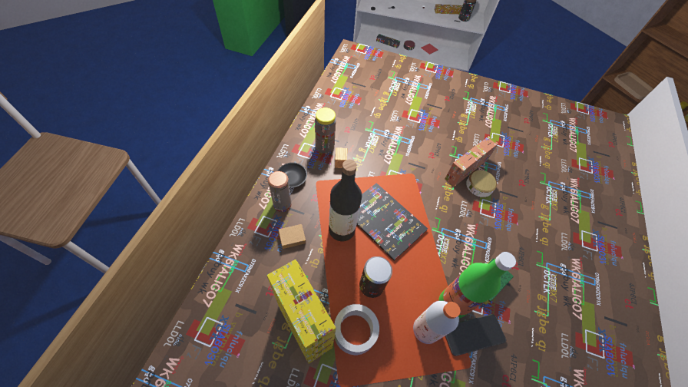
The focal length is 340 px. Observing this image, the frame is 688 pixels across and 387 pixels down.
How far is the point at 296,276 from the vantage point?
2.161ft

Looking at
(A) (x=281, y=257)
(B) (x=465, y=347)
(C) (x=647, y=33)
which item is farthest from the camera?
(C) (x=647, y=33)

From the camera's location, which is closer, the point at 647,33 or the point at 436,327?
the point at 436,327

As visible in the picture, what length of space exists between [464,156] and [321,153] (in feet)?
1.47

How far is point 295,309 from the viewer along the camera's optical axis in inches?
24.59

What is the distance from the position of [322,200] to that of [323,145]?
0.591 feet

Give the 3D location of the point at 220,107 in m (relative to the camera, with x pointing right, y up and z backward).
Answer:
(-0.789, 0.553, -2.186)

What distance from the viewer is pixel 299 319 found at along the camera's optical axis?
2.022ft

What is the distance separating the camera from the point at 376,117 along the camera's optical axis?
4.010 feet

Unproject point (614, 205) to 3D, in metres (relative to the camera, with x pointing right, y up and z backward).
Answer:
(0.852, -0.037, -1.076)

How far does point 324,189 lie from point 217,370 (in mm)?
542

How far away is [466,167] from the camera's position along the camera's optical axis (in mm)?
1014

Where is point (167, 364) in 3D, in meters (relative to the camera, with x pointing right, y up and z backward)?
(-0.397, -0.383, -0.766)

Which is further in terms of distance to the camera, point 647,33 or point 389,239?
point 647,33

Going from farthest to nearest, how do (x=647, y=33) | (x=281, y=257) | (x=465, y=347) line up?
1. (x=647, y=33)
2. (x=281, y=257)
3. (x=465, y=347)

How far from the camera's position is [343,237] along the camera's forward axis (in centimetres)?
93.2

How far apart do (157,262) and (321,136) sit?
56.1 centimetres

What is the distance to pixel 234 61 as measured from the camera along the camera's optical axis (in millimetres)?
2437

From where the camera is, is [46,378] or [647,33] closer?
[46,378]

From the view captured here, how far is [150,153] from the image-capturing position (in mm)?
1957

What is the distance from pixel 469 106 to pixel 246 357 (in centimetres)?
110.6

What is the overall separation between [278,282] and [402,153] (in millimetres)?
659

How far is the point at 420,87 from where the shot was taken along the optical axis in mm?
1323
